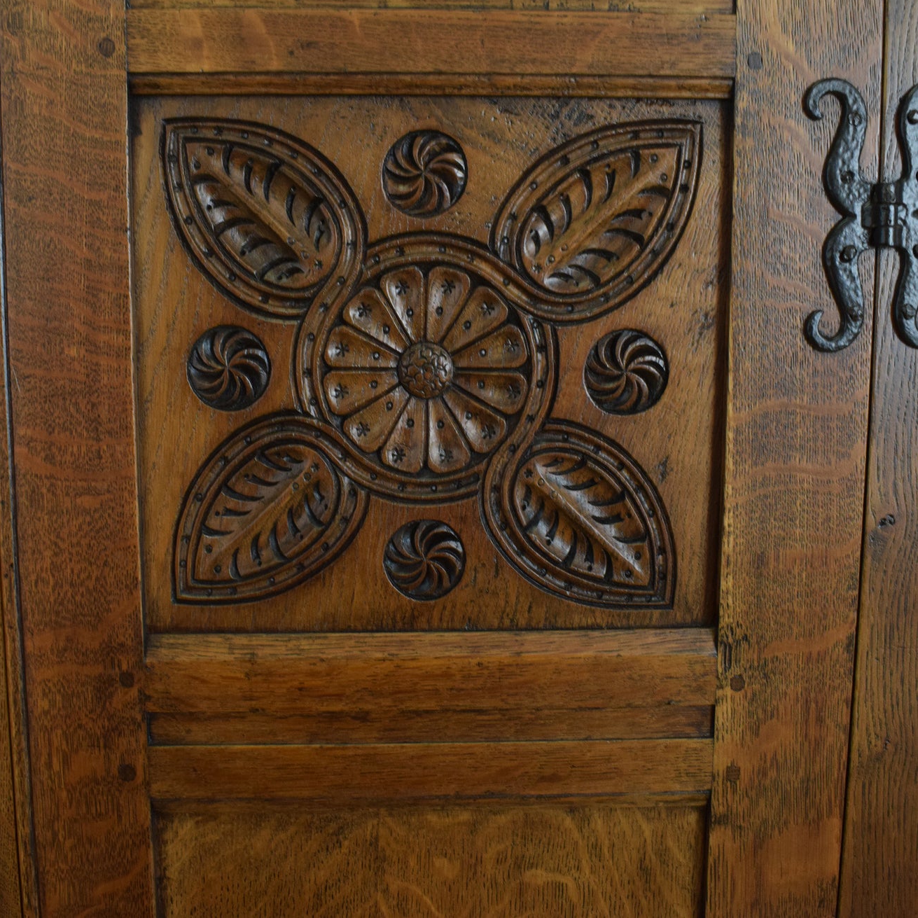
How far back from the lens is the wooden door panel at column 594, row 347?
0.570m from the camera.

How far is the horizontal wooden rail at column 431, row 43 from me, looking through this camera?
Estimated at 0.548m.

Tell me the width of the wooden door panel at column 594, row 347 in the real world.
0.289m

